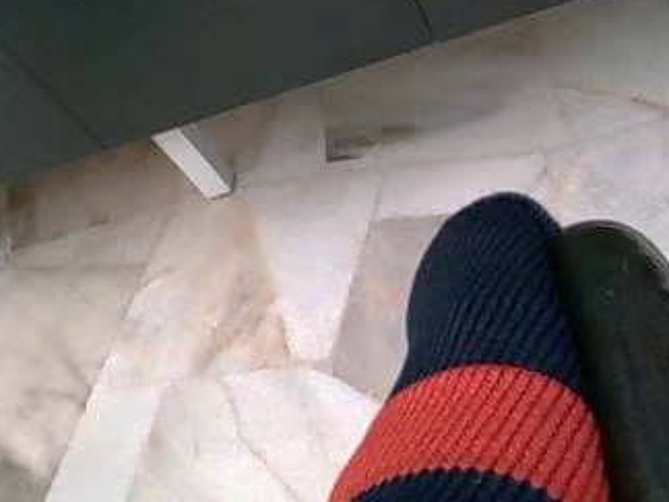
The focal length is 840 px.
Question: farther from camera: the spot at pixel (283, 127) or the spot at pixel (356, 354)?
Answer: The spot at pixel (283, 127).

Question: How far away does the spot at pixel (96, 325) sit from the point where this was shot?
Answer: Approximately 43.7 inches.

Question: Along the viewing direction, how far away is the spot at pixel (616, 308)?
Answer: Approximately 2.7 inches.

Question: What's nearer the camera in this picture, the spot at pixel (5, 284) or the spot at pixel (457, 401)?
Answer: The spot at pixel (457, 401).

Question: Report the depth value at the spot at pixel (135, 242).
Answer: Approximately 45.7 inches.

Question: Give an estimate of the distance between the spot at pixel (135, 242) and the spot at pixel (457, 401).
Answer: Approximately 44.6 inches.

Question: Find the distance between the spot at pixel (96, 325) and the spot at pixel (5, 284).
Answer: Approximately 8.1 inches.

